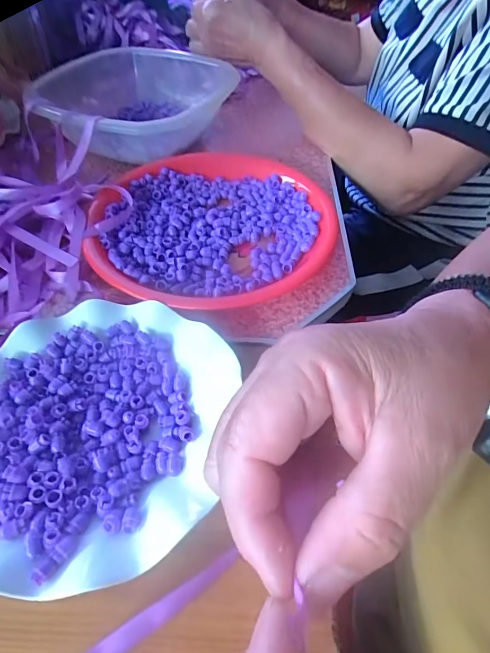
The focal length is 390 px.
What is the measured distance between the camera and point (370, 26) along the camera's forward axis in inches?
28.18

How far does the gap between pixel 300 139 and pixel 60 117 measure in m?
0.281

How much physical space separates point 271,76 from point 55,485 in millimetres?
520

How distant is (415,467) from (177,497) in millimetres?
149

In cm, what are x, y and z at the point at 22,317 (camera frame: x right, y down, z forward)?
(-17.3, -0.7, 30.5)

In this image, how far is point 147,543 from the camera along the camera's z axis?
20.1 centimetres

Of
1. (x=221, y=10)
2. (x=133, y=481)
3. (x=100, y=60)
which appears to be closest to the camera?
(x=133, y=481)

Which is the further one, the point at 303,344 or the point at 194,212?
the point at 194,212

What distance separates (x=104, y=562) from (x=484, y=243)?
0.301 m

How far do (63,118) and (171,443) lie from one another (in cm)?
35.4

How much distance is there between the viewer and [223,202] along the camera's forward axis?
1.355 feet

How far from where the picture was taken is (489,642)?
0.189m

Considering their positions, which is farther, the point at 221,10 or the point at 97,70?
the point at 97,70

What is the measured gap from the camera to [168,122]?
1.251 ft

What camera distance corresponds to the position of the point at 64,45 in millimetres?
626

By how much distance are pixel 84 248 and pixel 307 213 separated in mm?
207

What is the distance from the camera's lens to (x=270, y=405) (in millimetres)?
113

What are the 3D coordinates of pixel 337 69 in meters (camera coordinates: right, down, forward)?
(0.176, -0.492, 0.751)

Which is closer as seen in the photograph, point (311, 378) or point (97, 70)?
point (311, 378)

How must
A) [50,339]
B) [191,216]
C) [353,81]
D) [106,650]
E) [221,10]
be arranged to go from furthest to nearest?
[353,81], [221,10], [191,216], [50,339], [106,650]

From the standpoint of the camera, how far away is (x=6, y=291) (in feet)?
1.078

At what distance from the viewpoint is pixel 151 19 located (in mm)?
626

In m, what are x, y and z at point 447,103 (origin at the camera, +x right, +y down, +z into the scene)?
(0.225, -0.248, 0.437)
